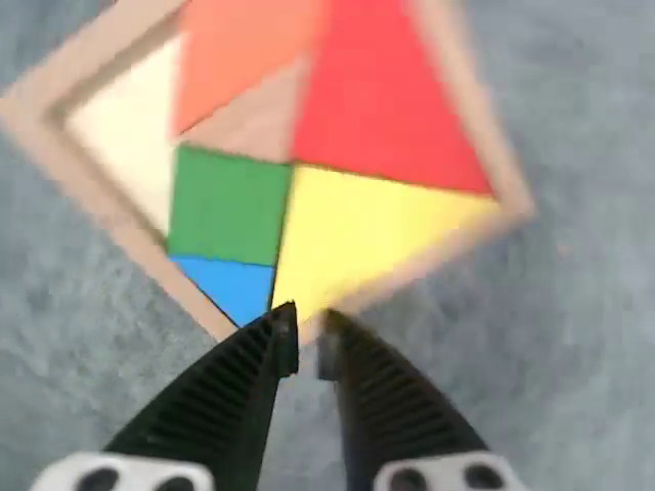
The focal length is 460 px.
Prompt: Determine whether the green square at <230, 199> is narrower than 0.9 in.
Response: No

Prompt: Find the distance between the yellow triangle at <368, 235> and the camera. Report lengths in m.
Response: 0.160 m

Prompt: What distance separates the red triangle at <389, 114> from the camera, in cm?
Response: 14.1 cm

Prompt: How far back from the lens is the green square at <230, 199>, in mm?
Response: 147 mm

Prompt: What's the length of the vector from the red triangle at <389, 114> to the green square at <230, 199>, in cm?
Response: 5.6 cm

